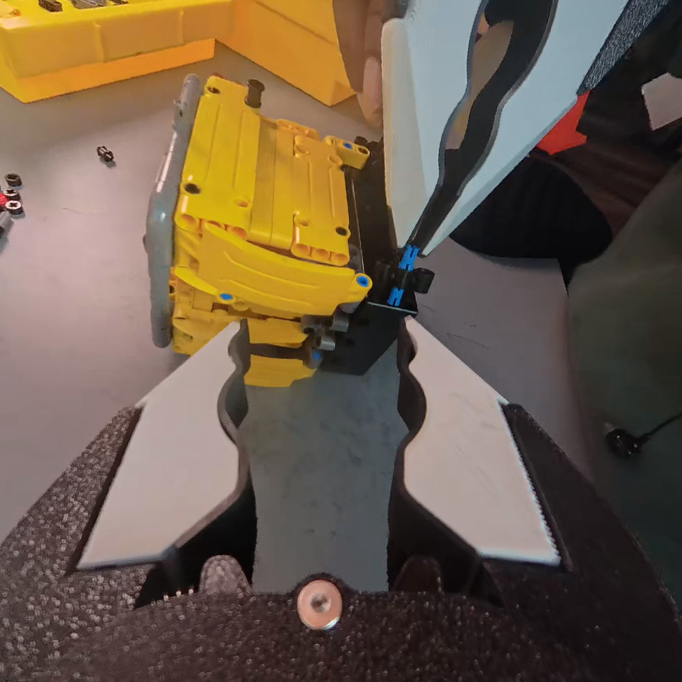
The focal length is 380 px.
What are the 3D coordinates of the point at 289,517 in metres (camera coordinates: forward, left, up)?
(0.165, 0.023, -0.078)

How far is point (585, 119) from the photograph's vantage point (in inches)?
107.53

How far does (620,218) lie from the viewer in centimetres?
201.7

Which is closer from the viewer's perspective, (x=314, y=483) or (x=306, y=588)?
(x=306, y=588)

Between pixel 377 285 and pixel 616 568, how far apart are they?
0.11 metres

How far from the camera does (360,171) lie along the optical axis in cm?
18.9

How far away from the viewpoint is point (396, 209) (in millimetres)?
136

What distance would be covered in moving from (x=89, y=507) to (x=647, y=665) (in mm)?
88

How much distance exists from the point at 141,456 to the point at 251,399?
0.382 ft

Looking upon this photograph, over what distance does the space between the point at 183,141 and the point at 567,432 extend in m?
0.25

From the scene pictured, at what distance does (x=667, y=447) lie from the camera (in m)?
0.18

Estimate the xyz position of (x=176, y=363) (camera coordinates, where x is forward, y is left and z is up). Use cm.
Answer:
(19.3, 8.5, -1.2)

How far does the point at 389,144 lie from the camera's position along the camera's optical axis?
0.411 feet

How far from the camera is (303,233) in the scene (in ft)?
0.47

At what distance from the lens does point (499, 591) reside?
0.06 meters

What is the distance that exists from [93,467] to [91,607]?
2.9 cm

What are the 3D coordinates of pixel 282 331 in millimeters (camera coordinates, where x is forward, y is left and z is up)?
(166, 26, 3)

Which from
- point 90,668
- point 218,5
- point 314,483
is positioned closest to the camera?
point 90,668

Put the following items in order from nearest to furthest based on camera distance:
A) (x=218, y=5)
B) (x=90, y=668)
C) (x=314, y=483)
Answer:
1. (x=90, y=668)
2. (x=314, y=483)
3. (x=218, y=5)

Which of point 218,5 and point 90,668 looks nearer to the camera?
point 90,668

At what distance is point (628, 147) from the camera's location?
266.3cm

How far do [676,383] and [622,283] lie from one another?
0.289ft
